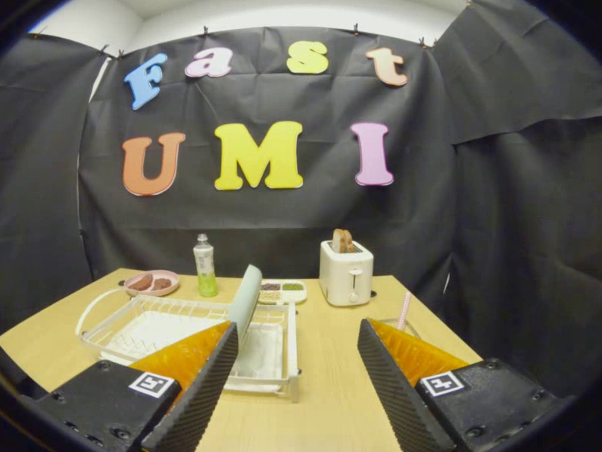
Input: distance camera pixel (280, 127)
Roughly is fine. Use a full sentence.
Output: Relative to the camera, pixel (280, 127) sits at a depth of 91 cm.
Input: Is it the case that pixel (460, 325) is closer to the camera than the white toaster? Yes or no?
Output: no
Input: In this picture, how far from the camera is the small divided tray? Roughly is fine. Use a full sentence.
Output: The camera's distance to the small divided tray comes out to 73 cm.
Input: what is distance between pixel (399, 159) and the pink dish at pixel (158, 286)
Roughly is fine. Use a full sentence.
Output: The distance from pixel (399, 159) to the pink dish at pixel (158, 286) is 110 cm.
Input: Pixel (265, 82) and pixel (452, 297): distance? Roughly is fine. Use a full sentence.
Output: Pixel (265, 82) and pixel (452, 297) sit about 141 cm from each other.
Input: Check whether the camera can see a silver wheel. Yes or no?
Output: no
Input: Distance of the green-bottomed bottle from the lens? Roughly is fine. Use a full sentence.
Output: From where the picture was taken, the green-bottomed bottle is about 70 cm away.
